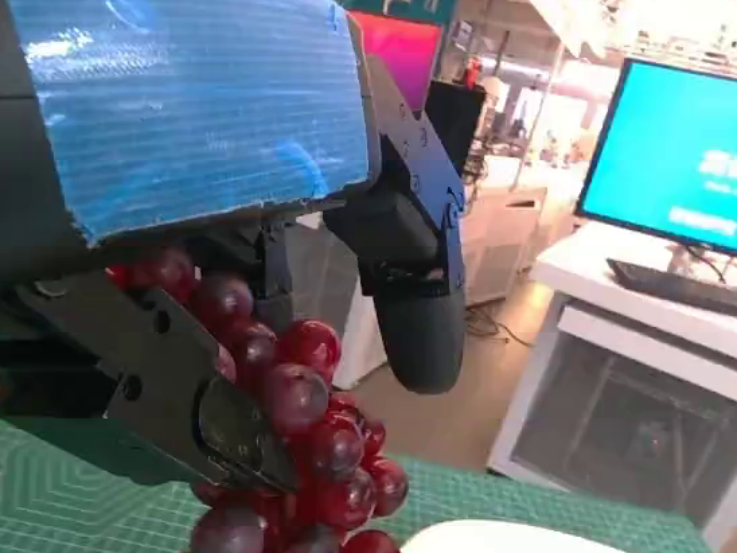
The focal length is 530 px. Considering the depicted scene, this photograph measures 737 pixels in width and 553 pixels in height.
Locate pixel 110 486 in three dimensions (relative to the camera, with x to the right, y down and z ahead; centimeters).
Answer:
(-17.6, 14.3, 35.5)

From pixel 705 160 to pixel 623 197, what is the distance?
17.5 cm

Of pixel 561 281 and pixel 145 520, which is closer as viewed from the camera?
pixel 145 520

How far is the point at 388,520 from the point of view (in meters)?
0.39

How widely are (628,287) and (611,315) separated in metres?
0.07

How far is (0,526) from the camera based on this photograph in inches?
12.07

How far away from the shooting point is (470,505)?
16.55 inches

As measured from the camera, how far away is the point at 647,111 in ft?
3.69

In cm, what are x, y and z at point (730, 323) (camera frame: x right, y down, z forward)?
(72.1, 9.4, 102.8)

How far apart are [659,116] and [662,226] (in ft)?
0.78

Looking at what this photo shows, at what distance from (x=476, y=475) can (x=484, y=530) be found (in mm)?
141

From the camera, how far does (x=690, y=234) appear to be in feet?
3.78

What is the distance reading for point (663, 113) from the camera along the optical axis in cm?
111.8

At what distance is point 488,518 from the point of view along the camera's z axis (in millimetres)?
408

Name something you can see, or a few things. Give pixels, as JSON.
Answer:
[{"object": "grapes", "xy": [303, 466]}]

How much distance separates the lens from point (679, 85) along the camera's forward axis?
110.0 centimetres

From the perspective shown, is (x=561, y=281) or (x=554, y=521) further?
(x=561, y=281)
